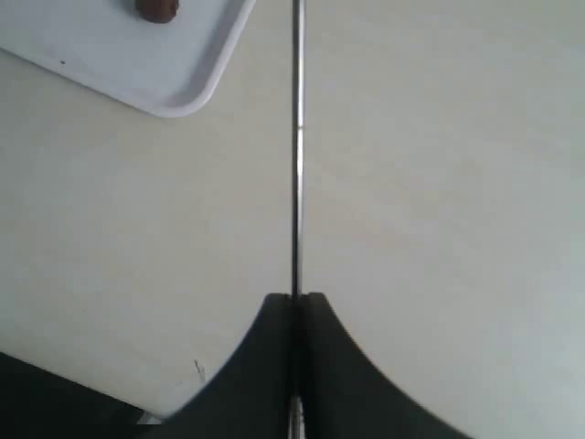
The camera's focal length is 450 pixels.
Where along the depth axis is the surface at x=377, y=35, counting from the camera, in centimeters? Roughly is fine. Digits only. 31
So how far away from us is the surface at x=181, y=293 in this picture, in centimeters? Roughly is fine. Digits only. 30
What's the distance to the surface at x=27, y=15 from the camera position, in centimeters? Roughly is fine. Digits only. 30
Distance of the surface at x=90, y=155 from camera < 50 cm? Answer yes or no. Yes.
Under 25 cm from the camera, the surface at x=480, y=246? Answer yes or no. No.
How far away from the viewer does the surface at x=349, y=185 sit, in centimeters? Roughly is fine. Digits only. 31
